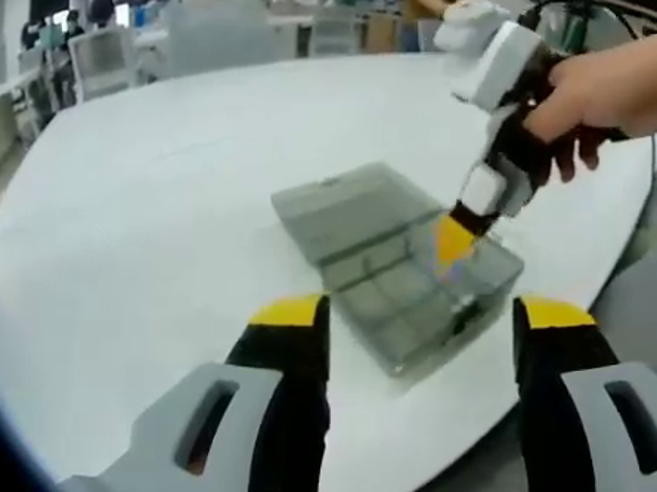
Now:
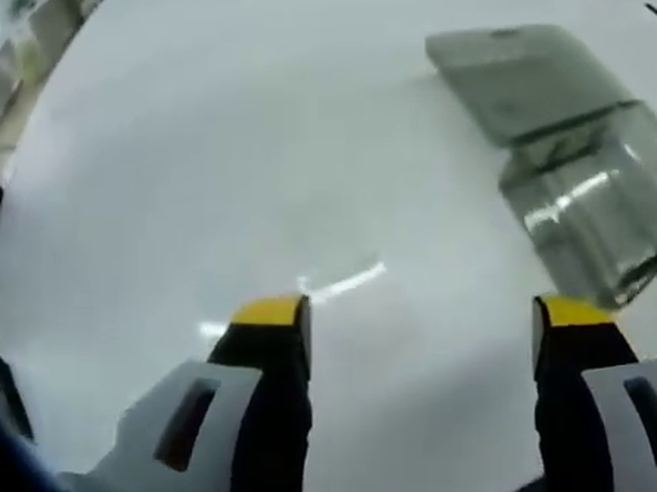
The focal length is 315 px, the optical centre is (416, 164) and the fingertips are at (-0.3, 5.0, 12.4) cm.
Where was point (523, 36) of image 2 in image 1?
[347, 180]
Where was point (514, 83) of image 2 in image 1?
[334, 220]
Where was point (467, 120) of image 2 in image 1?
[297, 255]
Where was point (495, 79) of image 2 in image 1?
[321, 217]
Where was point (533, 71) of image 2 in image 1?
[353, 207]
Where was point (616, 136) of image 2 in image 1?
[426, 241]
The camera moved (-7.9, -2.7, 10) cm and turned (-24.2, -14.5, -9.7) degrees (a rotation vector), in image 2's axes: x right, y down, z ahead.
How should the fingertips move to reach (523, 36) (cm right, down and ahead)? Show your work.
Same point in image 1: (347, 180)
Lens distortion: too large to triangulate
Depth ≈ 27.6 cm
Right of the camera ≈ 10.4 cm
Down from the camera ≈ -12.5 cm
Offset = (right, down, depth) - fingertips = (10.4, -12.5, 27.6) - (-0.3, 5.0, 12.4) = (10.7, -17.5, 15.2) cm
Would closing now pinch that exact spot? no
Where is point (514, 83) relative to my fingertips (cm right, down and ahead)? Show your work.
Same point in image 1: (334, 220)
Lens distortion: too large to triangulate
Depth ≈ 24.0 cm
Right of the camera ≈ 7.9 cm
Down from the camera ≈ -6.5 cm
Offset = (right, down, depth) - fingertips = (7.9, -6.5, 24.0) - (-0.3, 5.0, 12.4) = (8.2, -11.5, 11.6) cm
Would closing now pinch that exact spot? no
